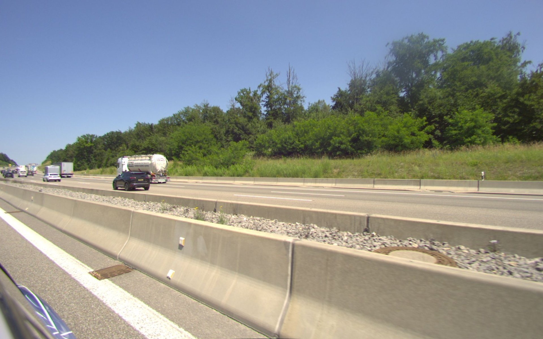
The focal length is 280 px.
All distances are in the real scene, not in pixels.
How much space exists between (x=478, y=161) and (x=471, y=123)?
31.8ft

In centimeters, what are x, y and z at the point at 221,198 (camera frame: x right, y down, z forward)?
(-259, 166, 1607)

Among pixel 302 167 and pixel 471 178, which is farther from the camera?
pixel 302 167

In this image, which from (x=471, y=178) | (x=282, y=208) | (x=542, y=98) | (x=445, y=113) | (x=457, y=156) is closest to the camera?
(x=282, y=208)

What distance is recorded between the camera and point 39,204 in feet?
31.7

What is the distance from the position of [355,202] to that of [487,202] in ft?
20.1

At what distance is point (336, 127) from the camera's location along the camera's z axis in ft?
130

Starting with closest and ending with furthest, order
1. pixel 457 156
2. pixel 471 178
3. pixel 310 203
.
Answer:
pixel 310 203
pixel 471 178
pixel 457 156

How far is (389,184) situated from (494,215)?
1352 centimetres

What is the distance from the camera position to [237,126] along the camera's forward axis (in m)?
64.6

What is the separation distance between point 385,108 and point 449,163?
20.4 meters

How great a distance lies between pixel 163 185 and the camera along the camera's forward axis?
71.2 feet

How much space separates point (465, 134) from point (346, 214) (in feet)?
101

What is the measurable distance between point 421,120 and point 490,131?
23.1 ft

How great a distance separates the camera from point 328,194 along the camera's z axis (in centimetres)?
1885

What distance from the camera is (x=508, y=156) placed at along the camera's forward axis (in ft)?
75.4

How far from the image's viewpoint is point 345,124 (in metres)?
38.9

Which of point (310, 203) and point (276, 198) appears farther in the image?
point (276, 198)

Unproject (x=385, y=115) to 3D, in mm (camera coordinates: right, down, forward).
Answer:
(16639, -7316, 39892)

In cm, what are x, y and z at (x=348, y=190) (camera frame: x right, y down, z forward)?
(645, 169, 2246)

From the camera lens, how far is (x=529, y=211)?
32.4 ft

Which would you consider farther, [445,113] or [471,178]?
[445,113]

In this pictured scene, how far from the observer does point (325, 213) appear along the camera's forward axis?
31.9 ft
